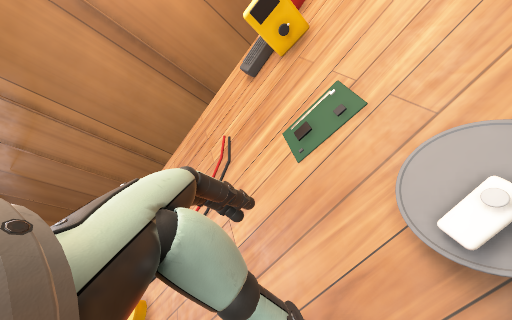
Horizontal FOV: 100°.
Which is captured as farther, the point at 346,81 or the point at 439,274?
the point at 346,81

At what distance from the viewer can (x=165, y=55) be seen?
1327 mm

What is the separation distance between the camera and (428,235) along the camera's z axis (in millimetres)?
257

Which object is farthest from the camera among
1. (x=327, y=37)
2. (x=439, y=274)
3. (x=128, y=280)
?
(x=327, y=37)

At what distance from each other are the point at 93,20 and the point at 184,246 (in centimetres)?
156.1

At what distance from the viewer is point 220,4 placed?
4.164 ft

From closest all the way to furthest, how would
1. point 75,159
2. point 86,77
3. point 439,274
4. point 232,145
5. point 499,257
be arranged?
point 499,257 → point 439,274 → point 232,145 → point 86,77 → point 75,159

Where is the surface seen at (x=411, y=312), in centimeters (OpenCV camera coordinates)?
(20.1, 19.7, 27.9)

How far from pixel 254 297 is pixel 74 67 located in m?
1.646

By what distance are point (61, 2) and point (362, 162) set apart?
1555mm

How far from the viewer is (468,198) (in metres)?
0.232

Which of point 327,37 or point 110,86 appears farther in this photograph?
point 110,86

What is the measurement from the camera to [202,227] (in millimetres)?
76

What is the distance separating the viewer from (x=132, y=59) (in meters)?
1.288

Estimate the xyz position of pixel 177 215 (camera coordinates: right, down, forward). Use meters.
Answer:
(-0.028, 0.020, 0.076)

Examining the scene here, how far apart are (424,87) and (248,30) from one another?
127.6cm

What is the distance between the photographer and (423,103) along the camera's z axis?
375 millimetres

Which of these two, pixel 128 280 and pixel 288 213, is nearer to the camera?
pixel 128 280

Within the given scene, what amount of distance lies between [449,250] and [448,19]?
1.402 ft

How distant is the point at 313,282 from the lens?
0.386 metres

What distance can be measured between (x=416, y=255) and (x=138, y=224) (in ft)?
1.202

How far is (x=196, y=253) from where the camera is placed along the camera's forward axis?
2.78 inches

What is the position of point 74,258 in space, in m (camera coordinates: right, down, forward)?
(-0.040, 0.022, 0.047)
